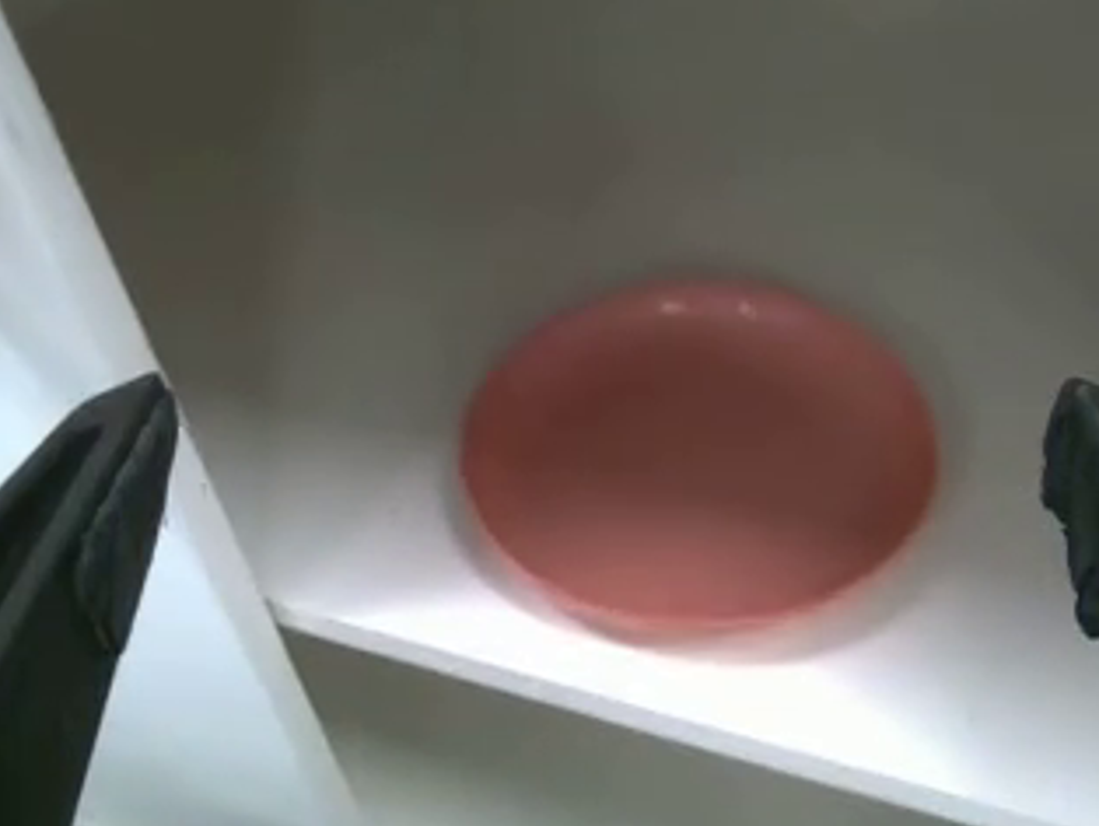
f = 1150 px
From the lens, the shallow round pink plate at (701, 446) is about 0.399 meters away.
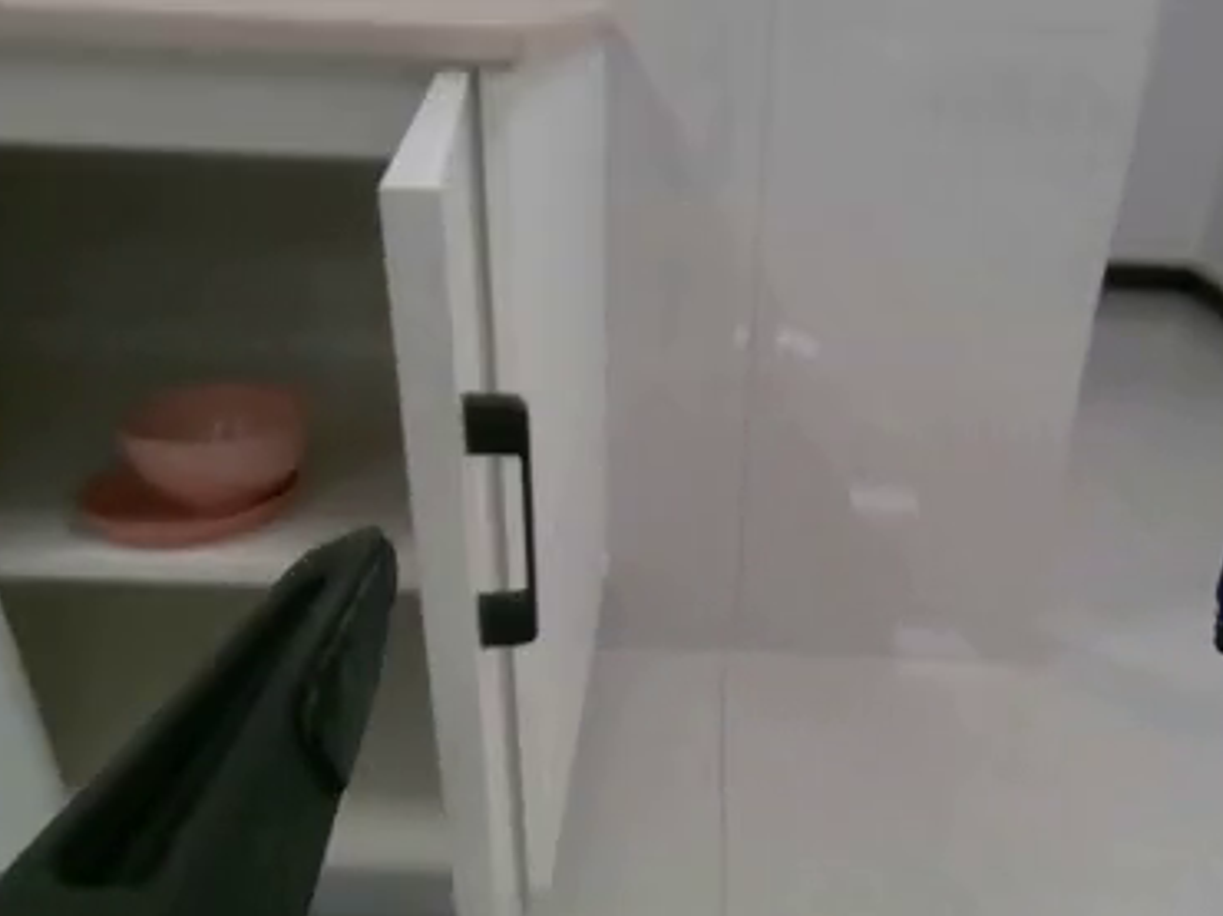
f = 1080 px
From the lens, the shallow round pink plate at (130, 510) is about 0.829 meters away.
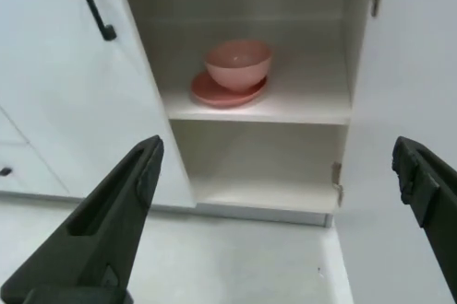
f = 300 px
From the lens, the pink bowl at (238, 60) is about 0.657 meters away.
